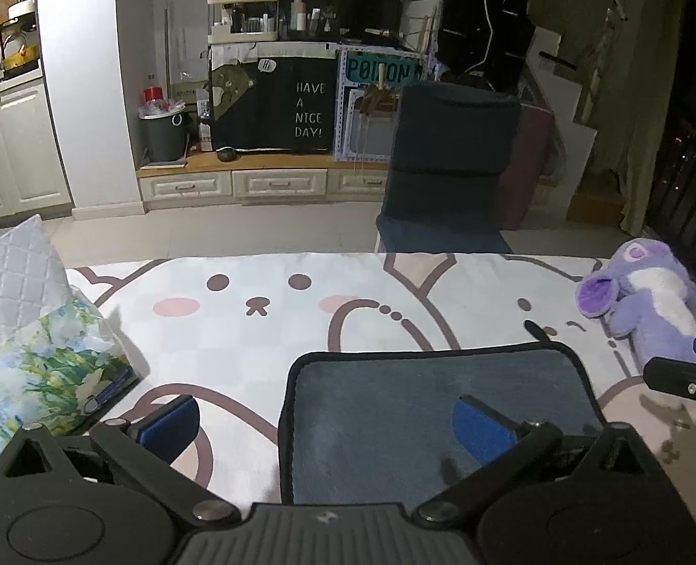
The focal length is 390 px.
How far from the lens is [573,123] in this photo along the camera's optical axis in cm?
184.8

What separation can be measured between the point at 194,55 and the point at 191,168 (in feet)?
2.361

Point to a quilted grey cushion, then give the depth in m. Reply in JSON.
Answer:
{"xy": [3, 273], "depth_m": 0.188}

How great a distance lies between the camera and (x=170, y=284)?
38.7 cm

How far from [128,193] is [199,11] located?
1096mm

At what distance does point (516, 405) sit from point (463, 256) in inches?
8.81

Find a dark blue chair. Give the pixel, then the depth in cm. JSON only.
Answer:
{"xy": [450, 165], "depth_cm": 105.6}

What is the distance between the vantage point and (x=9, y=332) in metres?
0.192

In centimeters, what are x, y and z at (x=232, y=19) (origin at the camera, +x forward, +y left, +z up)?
(143.2, 51.4, 124.3)

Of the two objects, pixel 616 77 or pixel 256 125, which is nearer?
pixel 256 125

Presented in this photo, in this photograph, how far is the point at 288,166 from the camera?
186.3 centimetres

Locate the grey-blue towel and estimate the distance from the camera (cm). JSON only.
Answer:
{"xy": [430, 408], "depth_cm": 29.7}

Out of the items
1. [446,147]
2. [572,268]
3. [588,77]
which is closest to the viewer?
[572,268]

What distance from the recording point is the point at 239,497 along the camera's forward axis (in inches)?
9.12

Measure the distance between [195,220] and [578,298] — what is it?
1.796m

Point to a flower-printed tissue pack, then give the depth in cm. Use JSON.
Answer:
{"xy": [34, 377], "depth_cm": 19.7}

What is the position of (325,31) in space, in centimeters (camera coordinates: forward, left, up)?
(153.5, 8.6, 119.0)

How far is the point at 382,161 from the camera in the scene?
76.19 inches

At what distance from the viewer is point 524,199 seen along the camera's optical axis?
194.9cm

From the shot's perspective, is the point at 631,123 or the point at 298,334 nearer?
the point at 298,334

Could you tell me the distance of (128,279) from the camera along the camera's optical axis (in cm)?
38.6
